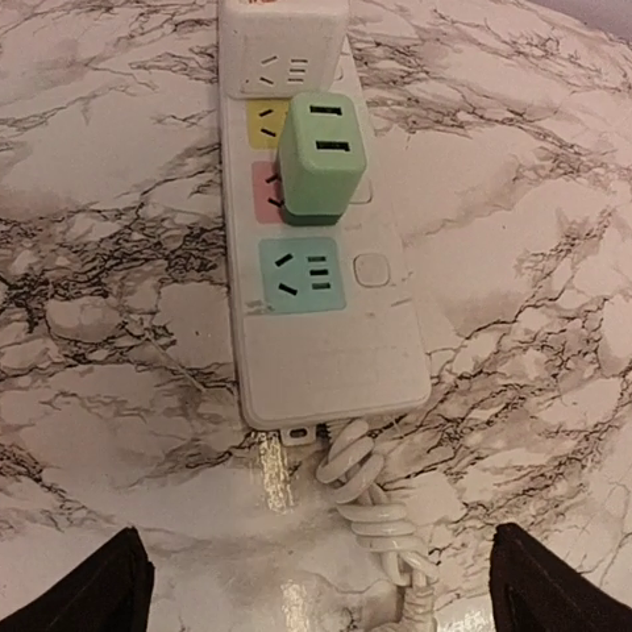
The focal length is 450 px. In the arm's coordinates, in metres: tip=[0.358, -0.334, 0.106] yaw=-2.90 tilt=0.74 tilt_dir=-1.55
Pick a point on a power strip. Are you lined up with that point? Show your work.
Power strip: pixel (325, 319)
Where the gripper would land if lowered straight down: (277, 507)
Error right in the picture ~ 0.017 m
Error up in the picture ~ 0.078 m
Picture right, in the arm's axes = (cos(yaw), sin(yaw)) = (cos(-2.90), sin(-2.90)) = (-0.971, -0.239)
Picture up, in the arm's axes = (-sin(yaw), cos(yaw)) = (0.239, -0.971)
Move = error right * picture right + error up * picture up = 0.017 * (-0.971, -0.239) + 0.078 * (0.239, -0.971) = (0.002, -0.080) m
Target = tip + move = (0.358, -0.334) + (0.002, -0.080) = (0.360, -0.414) m
Length of the move = sqrt(0.002**2 + (-0.080)**2) = 0.080 m
Lined up (within 0.02 m)? 0.080 >= 0.02, so no
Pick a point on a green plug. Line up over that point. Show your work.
Green plug: pixel (323, 163)
Where the gripper would land if lowered straight down: (277, 507)
Error right in the picture ~ 0.008 m
Error up in the picture ~ 0.122 m
Picture right, in the arm's axes = (cos(yaw), sin(yaw)) = (cos(-2.90), sin(-2.90)) = (-0.971, -0.239)
Picture up, in the arm's axes = (-sin(yaw), cos(yaw)) = (0.239, -0.971)
Move = error right * picture right + error up * picture up = 0.008 * (-0.971, -0.239) + 0.122 * (0.239, -0.971) = (0.021, -0.120) m
Target = tip + move = (0.358, -0.334) + (0.021, -0.120) = (0.379, -0.454) m
Length of the move = sqrt(0.021**2 + (-0.120)**2) = 0.122 m
Lined up before the move (within 0.02 m)? 0.122 >= 0.02, so no
